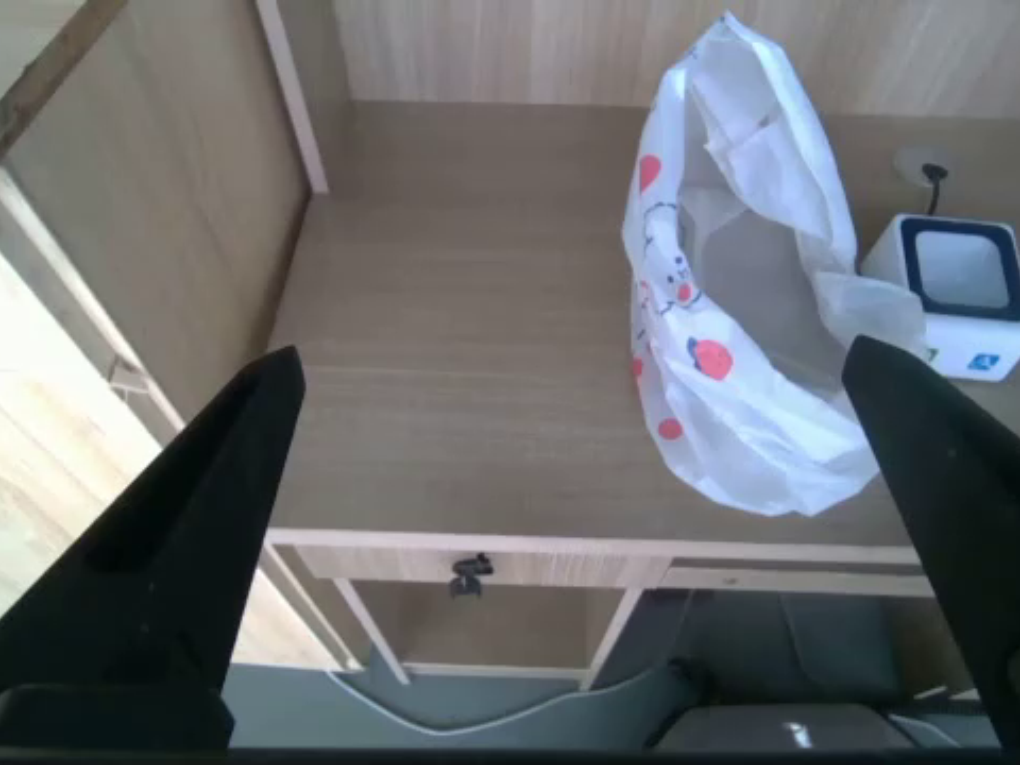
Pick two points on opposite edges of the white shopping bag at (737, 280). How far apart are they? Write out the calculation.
True span ≈ 27.2 cm
Endpoints: (648, 116), (853, 493)
Span in pixels = √((853 − 648)² + (493 − 116)²) = 429 px
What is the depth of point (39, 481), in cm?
52.9
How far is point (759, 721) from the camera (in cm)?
105.6
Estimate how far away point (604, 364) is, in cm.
54.7
